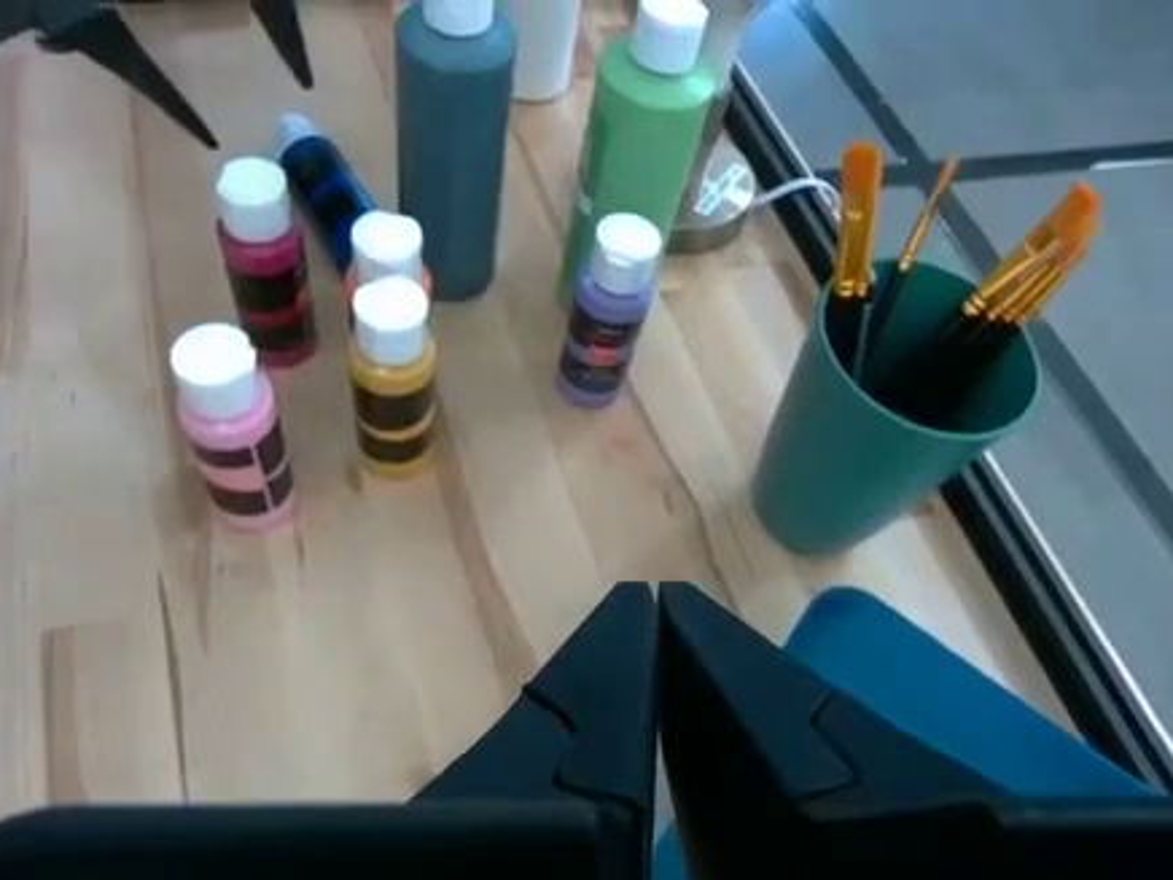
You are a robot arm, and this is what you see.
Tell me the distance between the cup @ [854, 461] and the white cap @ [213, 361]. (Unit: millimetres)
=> 230mm
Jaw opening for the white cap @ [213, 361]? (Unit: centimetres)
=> 2.6cm
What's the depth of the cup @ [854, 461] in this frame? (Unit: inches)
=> 13.0in
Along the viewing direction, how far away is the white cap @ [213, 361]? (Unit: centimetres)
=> 29.1cm
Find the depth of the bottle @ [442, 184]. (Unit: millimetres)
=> 387mm
